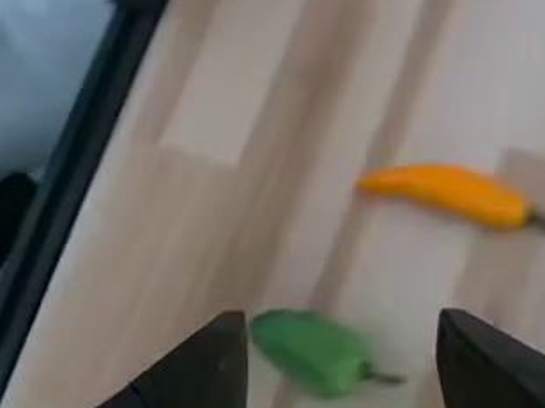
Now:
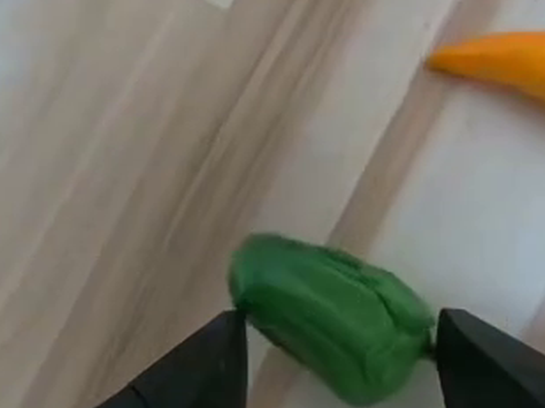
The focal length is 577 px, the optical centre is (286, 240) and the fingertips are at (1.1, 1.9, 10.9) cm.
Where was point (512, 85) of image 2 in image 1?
[408, 198]
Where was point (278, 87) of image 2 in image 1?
[270, 215]
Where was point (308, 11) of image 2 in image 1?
[284, 165]
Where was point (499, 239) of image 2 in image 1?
[412, 289]
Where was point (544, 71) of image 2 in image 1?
[424, 187]
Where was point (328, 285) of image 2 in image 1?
[308, 335]
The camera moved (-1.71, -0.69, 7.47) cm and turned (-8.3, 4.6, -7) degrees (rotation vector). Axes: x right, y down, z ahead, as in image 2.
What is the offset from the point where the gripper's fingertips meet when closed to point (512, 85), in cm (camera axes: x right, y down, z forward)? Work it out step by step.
Same point in image 1: (408, 198)
Lens distortion: small
Corrected for the turn = (408, 198) rotated by (8.3, -4.6, 7) degrees = (372, 126)
Shift in x = 372 - 512 = -140 px
Pixels from centre = 372 - 286 = 86 px
Depth = (focal length * move right - pixels from centre * move ahead) / shift = (577 * (-1.71) - 86 * 7.47) / (-140) = (-986.67 - 642.42) / (-140) = -1629.09 / (-140) = 11.6 cm
Right of the camera = (x - centre x) * depth / focal length = (512 - 286) * 11.6 / 577 = 4.5 cm
Down from the camera = (y - centre y) * depth / focal length = (85 - 240) * 11.6 / 577 = -3.1 cm
Offset = (right, down, depth) - fingertips = (4.5, -3.1, 11.6) - (1.1, 1.9, 10.9) = (3.4, -5.0, 0.7) cm
Is that point where the fingertips would close? no
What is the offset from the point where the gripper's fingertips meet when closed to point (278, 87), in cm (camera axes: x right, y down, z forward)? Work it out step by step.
Same point in image 1: (270, 215)
Lens distortion: small
Corrected for the turn = (270, 215) rotated by (8.3, -4.6, 7) degrees = (231, 125)
Shift in x = 231 - 278 = -47 px
Pixels from centre = 231 - 286 = -55 px
Depth = (focal length * move right - pixels from centre * move ahead) / shift = (577 * (-1.71) - (-55) * 7.47) / (-47) = (-986.67 - (-410.85)) / (-47) = -575.82 / (-47) = 12.3 cm
Right of the camera = (x - centre x) * depth / focal length = (278 - 286) * 12.3 / 577 = -0.2 cm
Down from the camera = (y - centre y) * depth / focal length = (87 - 240) * 12.3 / 577 = -3.3 cm
Offset = (right, down, depth) - fingertips = (-0.2, -3.3, 12.3) - (1.1, 1.9, 10.9) = (-1.3, -5.2, 1.4) cm
Is that point where the fingertips would close? no
